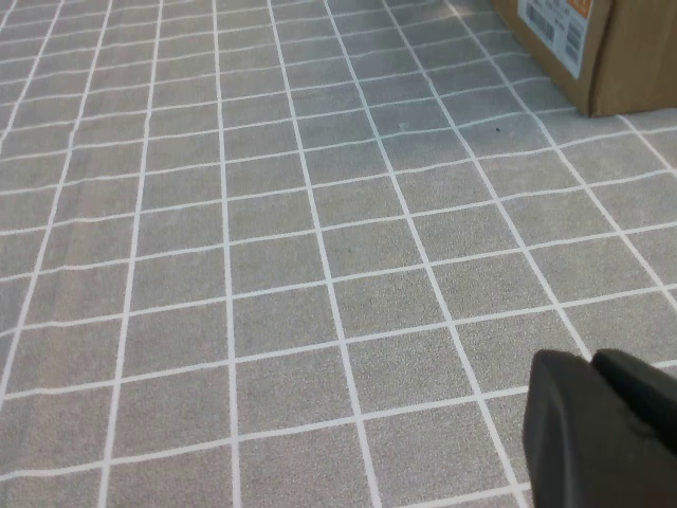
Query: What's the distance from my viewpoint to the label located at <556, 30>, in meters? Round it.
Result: 0.40
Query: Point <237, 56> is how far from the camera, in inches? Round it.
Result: 19
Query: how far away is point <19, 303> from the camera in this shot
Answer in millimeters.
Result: 310
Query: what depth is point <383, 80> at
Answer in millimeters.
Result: 446
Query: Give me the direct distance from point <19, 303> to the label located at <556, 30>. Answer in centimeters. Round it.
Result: 34
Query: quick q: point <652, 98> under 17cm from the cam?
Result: no
